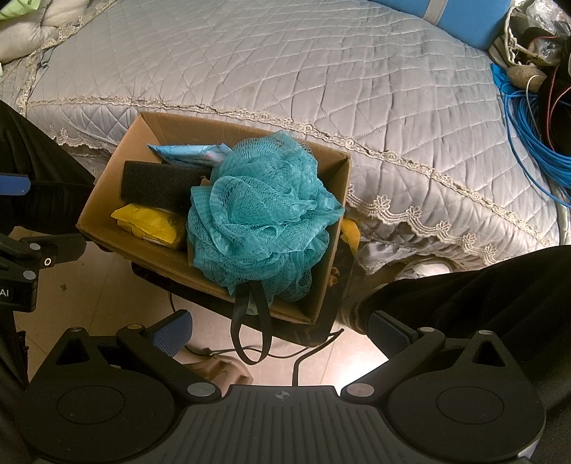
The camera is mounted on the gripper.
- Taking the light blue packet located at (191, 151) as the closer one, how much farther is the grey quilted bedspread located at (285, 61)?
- About 71 millimeters.
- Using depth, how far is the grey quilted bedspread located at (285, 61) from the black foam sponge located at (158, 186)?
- Around 250 millimeters.
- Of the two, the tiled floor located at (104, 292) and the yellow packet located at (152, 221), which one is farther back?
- The tiled floor is further.
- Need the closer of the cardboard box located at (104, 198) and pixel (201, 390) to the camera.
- pixel (201, 390)
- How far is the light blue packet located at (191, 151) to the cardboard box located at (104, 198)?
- Just about 111 millimeters.
